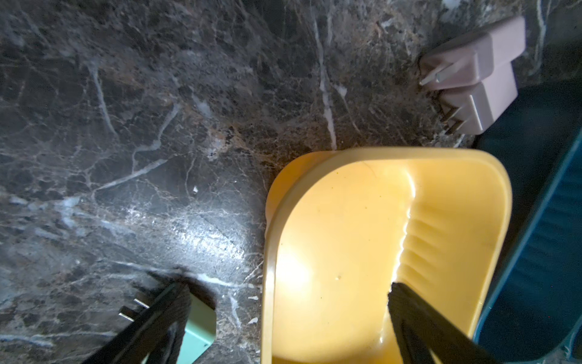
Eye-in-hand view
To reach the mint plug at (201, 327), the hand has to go left.
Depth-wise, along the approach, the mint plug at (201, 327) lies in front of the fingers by 0.021 meters.
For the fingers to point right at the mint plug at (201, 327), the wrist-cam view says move down.
